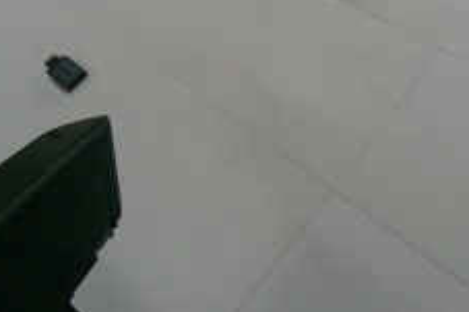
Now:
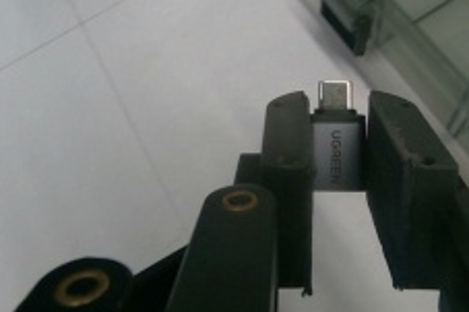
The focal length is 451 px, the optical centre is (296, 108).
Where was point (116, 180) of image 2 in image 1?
[38, 8]
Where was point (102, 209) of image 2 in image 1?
[32, 23]
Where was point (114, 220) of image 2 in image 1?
[41, 24]
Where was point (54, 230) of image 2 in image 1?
[4, 43]
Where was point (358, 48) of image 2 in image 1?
out of view
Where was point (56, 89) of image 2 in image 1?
out of view
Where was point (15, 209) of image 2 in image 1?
out of view
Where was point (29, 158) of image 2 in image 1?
out of view
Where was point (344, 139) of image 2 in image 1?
out of view
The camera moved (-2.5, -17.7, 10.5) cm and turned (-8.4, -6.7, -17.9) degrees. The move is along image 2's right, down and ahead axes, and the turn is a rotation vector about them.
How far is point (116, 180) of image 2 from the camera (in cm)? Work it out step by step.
Match in image 1: (38, 8)
Lens distortion: small
With the camera's turn undone = (38, 8) rotated by (8.4, 6.7, 17.9) degrees = (144, -124)
Shift in y = -124 − 180 = -304 px
Pixels from centre = -124 − 108 = -232 px
Depth = (focal length × move down − pixels from centre × move ahead) / shift = (451 × (-17.7) − (-232) × 10.5) / (-304) = (-7982.7 − (-2436)) / (-304) = -5546.7 / (-304) = 18.2 cm
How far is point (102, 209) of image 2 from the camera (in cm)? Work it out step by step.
Match in image 1: (32, 23)
Lens distortion: small
With the camera's turn undone = (32, 23) rotated by (8.4, 6.7, 17.9) degrees = (135, -110)
Shift in y = -110 − 209 = -319 px
Pixels from centre = -110 − 108 = -218 px
Depth = (focal length × move down − pixels from centre × move ahead) / shift = (451 × (-17.7) − (-218) × 10.5) / (-319) = (-7982.7 − (-2289)) / (-319) = -5693.7 / (-319) = 17.8 cm
